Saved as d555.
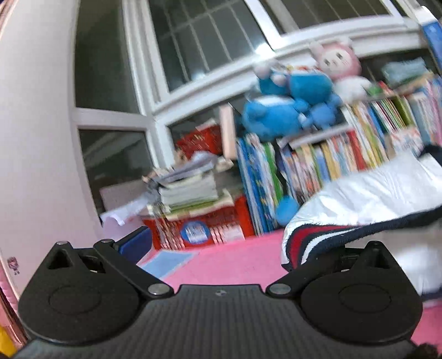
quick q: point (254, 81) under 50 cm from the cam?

No.

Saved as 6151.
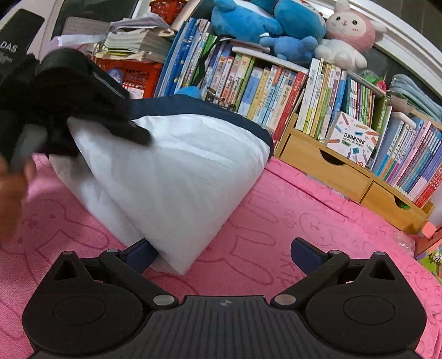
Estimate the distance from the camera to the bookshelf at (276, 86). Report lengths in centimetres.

44.8

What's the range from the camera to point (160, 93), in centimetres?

49.2

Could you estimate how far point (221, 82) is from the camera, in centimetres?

47.3

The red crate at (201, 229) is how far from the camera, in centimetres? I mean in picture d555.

60.1

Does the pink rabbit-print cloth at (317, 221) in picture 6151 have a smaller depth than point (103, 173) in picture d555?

Yes.

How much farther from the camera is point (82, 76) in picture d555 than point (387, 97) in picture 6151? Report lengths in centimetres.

19.9

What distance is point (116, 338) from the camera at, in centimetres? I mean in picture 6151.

3.6

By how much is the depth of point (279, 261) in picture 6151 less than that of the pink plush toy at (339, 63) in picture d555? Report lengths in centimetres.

29.5

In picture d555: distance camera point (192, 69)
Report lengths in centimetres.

88.3

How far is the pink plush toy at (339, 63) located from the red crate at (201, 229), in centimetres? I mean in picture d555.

67.5

